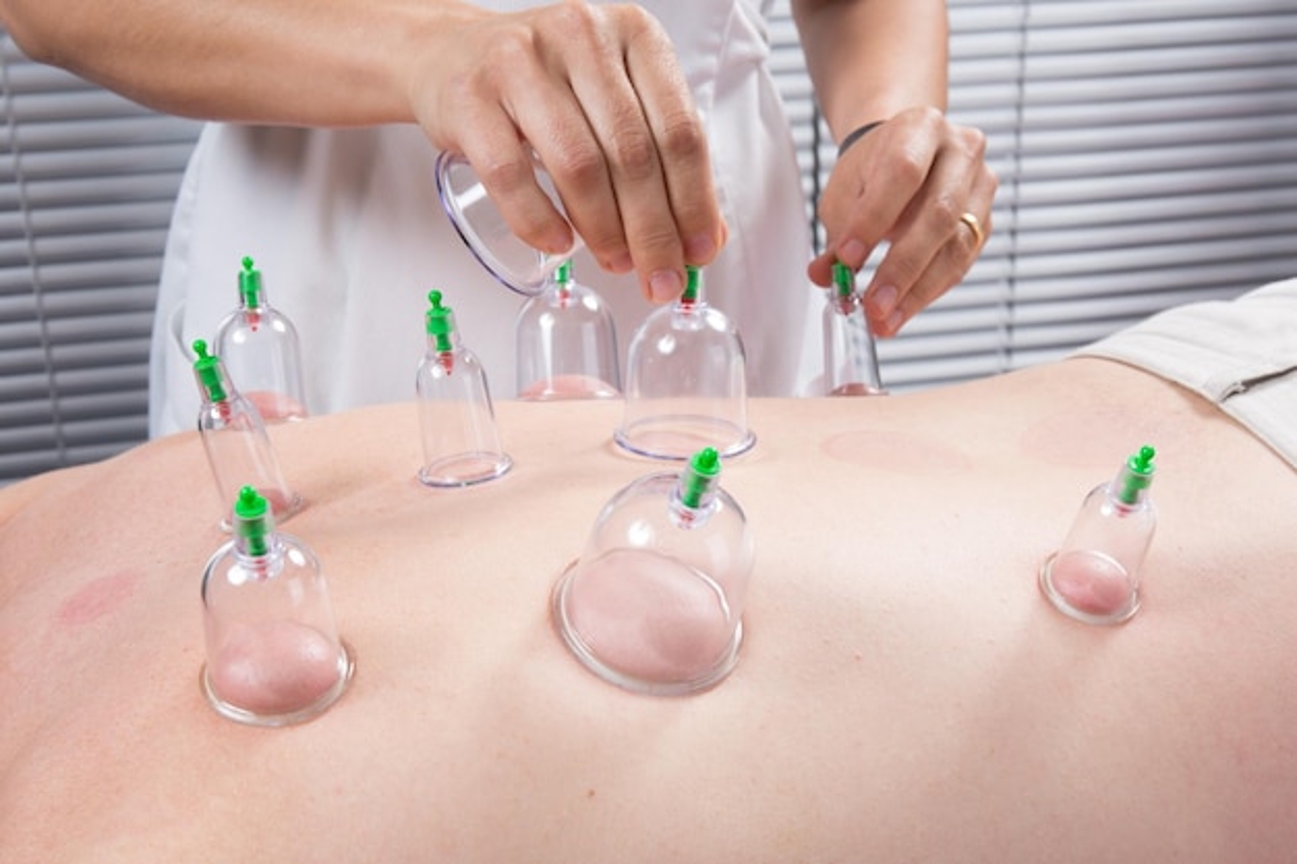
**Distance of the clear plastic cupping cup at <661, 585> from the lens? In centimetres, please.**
The depth is 58 cm.

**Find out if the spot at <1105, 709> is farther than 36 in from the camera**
No.

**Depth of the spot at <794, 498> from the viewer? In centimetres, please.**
Approximately 62 cm.

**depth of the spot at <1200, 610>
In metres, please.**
Depth: 0.58 m.

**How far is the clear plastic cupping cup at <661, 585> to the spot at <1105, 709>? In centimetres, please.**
Around 15 cm, point to point.

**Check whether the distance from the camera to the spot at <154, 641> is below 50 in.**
Yes.

